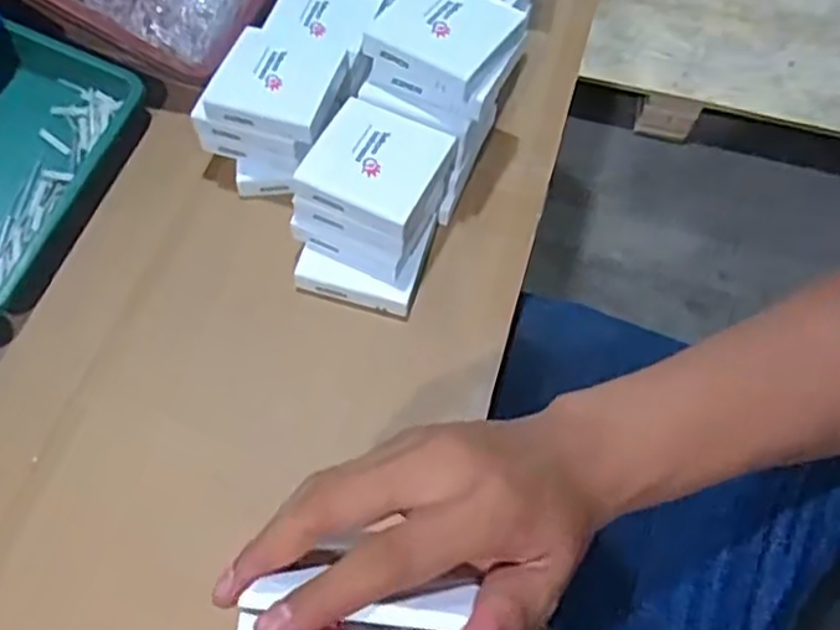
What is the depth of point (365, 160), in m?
0.519
